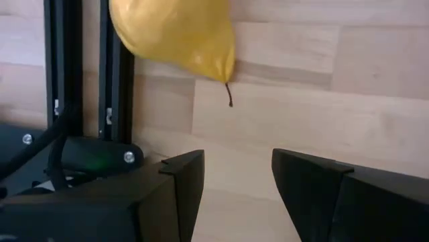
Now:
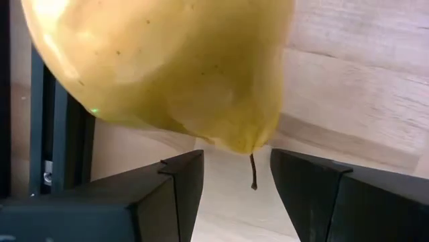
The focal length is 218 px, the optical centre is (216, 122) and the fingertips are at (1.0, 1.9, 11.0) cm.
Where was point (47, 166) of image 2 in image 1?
[109, 111]
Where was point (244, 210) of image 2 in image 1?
[231, 130]
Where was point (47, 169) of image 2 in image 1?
[109, 113]
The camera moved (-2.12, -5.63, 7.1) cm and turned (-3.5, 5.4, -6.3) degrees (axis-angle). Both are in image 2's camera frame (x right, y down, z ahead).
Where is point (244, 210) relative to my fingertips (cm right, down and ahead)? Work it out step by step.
Match in image 1: (231, 130)
Lens distortion: small
With the camera's turn undone = (231, 130) rotated by (3.5, -5.4, 6.3) degrees = (210, 117)
Disparity in y = 117 - 210 = -93 px
Pixels from centre = 117 - 122 = -5 px
Depth = (focal length * move down - pixels from centre * move ahead) / disparity = (218 * (-5.63) - (-5) * 7.1) / (-93) = (-1227.34 - (-35.5)) / (-93) = -1191.84 / (-93) = 12.8 cm
Right of the camera = (x - centre x) * depth / focal length = (244 - 216) * 12.8 / 218 = 1.6 cm
Down from the camera = (y - centre y) * depth / focal length = (210 - 122) * 12.8 / 218 = 5.2 cm
From the fingertips = (right, down, depth) - fingertips = (1.6, 5.2, 12.8) - (1.0, 1.9, 11.0) = (0.6, 3.3, 1.8) cm
Is that point where the fingertips would close? no
